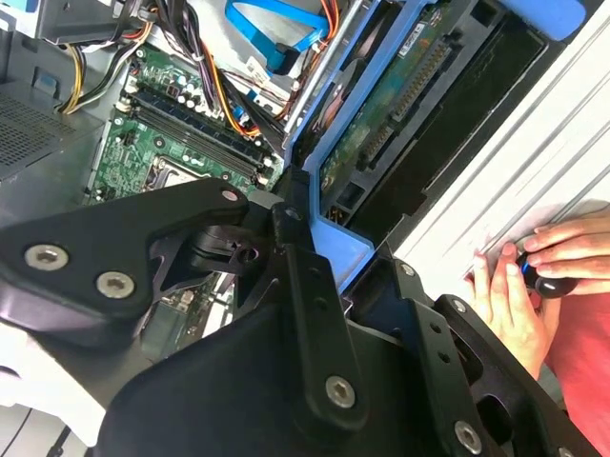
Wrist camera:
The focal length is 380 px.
please estimate depth for the point at (309, 342)
Answer in cm.
Somewhere near 7.2 centimetres.
How far does the camera sit from the point at (240, 235)? Answer in cm.
11.3 centimetres or so.
Looking at this photo, what's the depth of the point at (80, 71)? Answer in cm.
The camera is 33.4 centimetres from the point at (80, 71).
Which is nearer to the camera, would you say: the point at (289, 27) or the point at (249, 367)?
Closer: the point at (249, 367)
how far away is the point at (483, 259) from the camera in this shot
Answer in cm.
It's about 45.2 centimetres away.
If I'm looking through this camera, how far away is the point at (530, 105)? Answer in cm.
Close to 37.4 centimetres.
what's the real distance the point at (240, 235) to the point at (80, 71)
Answer in cm.
Estimated: 31.8 centimetres.
Judging from the image, how far is the point at (483, 259) from the point at (289, 27)? Answer in cm.
Best guess: 33.7 centimetres.
